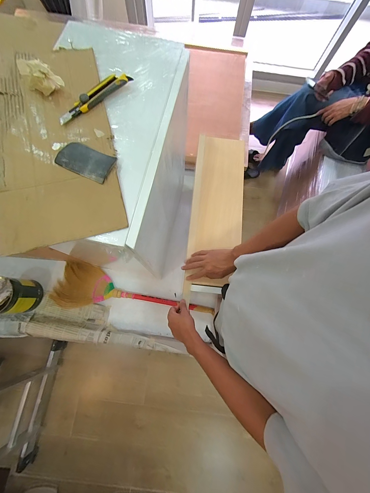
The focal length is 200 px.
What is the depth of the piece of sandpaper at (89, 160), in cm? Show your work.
Opposite edges: (58, 151), (110, 172)
Physical size across the view ≈ 11.9 cm
Size in pixels = √((110 - 58)² + (172 - 151)²) = 56 px
Depth = focal length · physical size / size in pixels = 200 · 11.9 / 56 = 42.5 cm
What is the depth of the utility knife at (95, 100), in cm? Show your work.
Opposite edges: (59, 122), (129, 75)
Physical size across the view ≈ 19.5 cm
Size in pixels = √((129 - 59)² + (122 - 75)²) = 84 px
Depth = focal length · physical size / size in pixels = 200 · 19.5 / 84 = 46.4 cm
